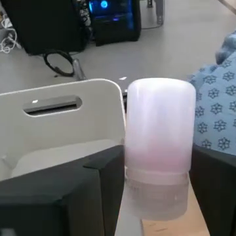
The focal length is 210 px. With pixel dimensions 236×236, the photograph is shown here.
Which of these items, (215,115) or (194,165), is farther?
(215,115)

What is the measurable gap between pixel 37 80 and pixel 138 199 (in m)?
2.051

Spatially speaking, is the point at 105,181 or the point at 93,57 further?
the point at 93,57

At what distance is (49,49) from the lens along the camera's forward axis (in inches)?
79.21

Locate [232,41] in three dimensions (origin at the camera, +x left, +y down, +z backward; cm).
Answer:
(-13.3, -8.9, -23.5)

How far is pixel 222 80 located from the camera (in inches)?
7.43

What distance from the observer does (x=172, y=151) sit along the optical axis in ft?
0.290

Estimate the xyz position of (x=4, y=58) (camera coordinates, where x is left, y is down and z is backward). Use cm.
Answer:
(120.3, -63.1, -237.2)

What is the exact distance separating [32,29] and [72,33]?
13.33 inches

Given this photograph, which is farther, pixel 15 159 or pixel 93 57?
pixel 93 57

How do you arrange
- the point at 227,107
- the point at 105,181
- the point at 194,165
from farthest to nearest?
the point at 227,107 > the point at 194,165 > the point at 105,181

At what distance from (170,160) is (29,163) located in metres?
0.205

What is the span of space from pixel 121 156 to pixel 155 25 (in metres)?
2.535

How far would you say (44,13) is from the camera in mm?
1782

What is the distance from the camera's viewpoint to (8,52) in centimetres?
247.1

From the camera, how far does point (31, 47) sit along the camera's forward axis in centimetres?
202.3

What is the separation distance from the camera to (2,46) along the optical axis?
2593 millimetres

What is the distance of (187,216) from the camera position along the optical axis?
0.187 m

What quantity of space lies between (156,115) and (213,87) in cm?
12.7

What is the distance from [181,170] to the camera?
3.48 inches

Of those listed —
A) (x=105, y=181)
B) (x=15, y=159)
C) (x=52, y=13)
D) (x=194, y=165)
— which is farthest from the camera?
(x=52, y=13)

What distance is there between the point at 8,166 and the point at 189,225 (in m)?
0.196

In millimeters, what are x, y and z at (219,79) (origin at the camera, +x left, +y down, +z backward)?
(-96, -37, -192)
